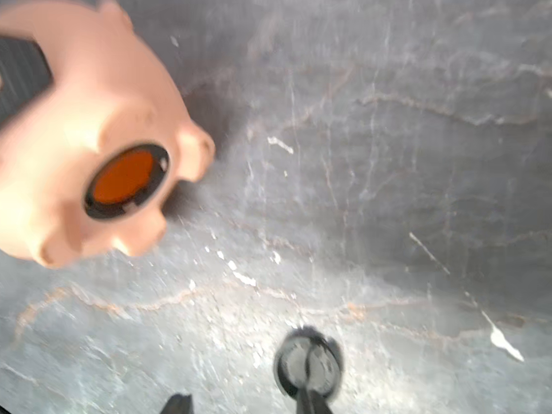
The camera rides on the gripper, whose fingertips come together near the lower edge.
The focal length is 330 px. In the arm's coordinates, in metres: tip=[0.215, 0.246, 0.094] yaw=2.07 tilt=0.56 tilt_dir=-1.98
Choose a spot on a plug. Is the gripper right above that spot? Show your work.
Plug: pixel (308, 360)
Going straight down, the gripper lands at: (314, 316)
Offset right in the picture: about -0.002 m
Offset up in the picture: about -0.023 m
Picture right, in the arm's axes = (cos(yaw), sin(yaw)) = (cos(2.07), sin(2.07)) = (-0.479, 0.878)
Picture up, in the arm's axes = (-sin(yaw), cos(yaw)) = (-0.878, -0.479)
Move = offset right * picture right + offset up * picture up = -0.002 * (-0.479, 0.878) + (-0.023) * (-0.878, -0.479) = (0.021, 0.009) m
Goal = tip + move = (0.215, 0.246) + (0.021, 0.009) = (0.236, 0.255) m
Distance to move = sqrt(0.021^2 + 0.009^2) = 0.023 m
Lined up (within 0.02 m)? 0.023 >= 0.02, so no
